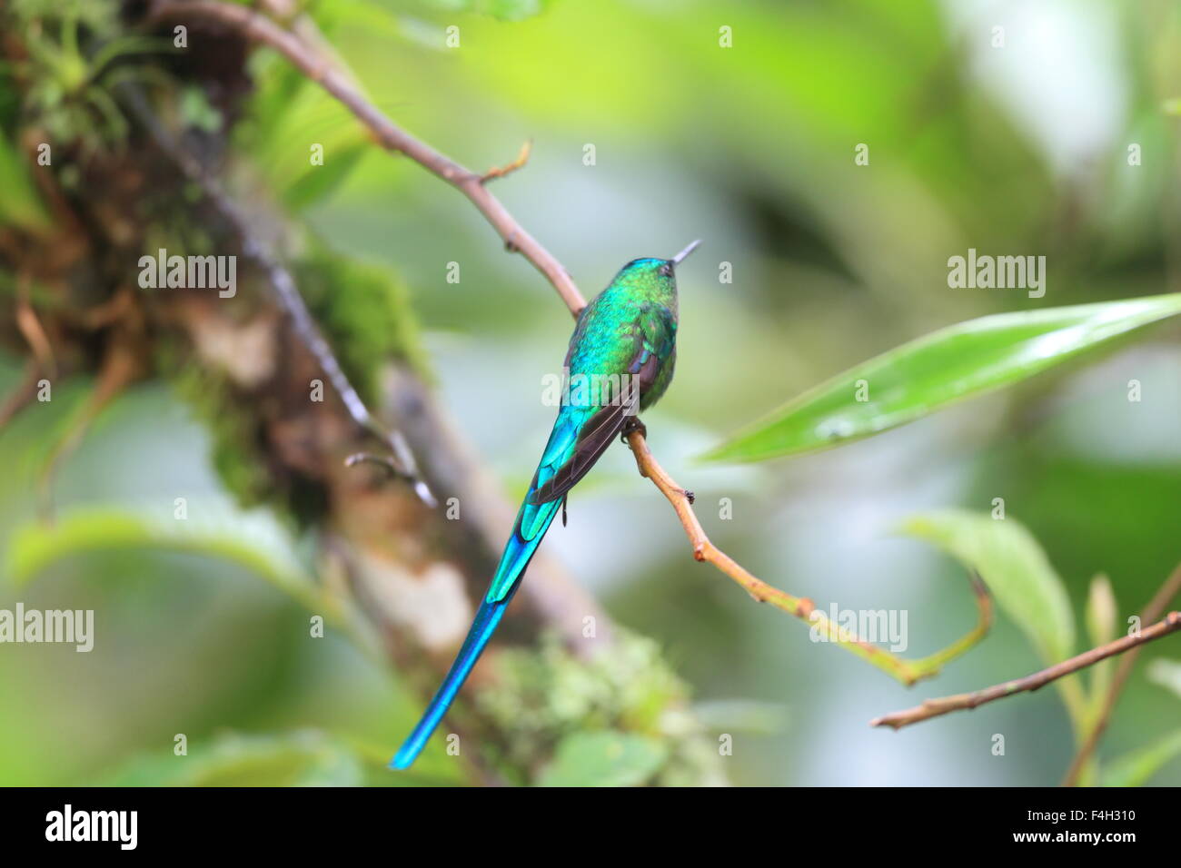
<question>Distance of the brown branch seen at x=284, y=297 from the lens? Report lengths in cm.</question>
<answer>around 54.6 centimeters</answer>
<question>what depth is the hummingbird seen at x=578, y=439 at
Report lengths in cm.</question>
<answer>around 44.9 centimeters</answer>
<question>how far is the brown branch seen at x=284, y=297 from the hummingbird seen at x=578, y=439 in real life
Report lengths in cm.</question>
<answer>around 14.7 centimeters</answer>
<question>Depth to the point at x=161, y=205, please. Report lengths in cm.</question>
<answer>around 57.5 centimeters</answer>
